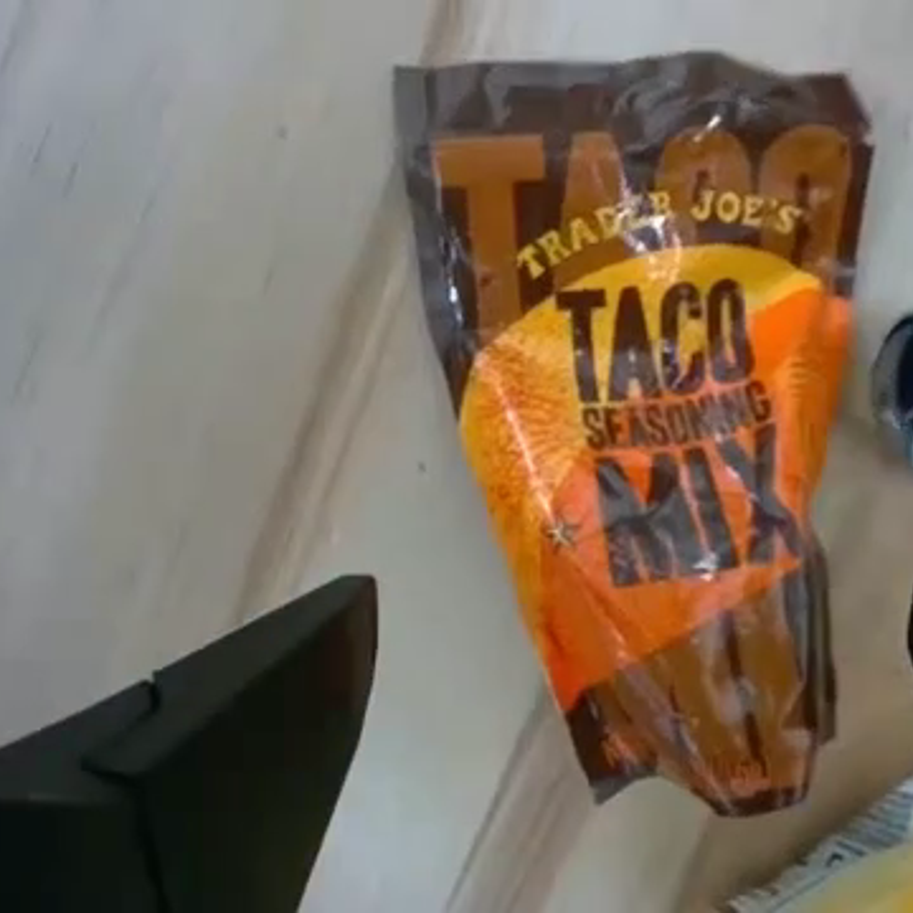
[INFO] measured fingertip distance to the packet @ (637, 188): 67 mm
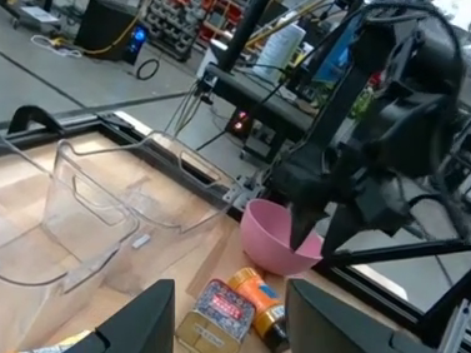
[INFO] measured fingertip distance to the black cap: 408 mm
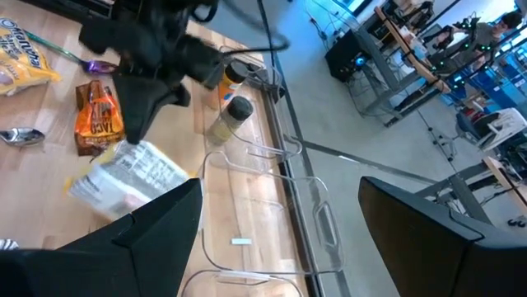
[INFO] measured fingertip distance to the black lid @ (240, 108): 393 mm
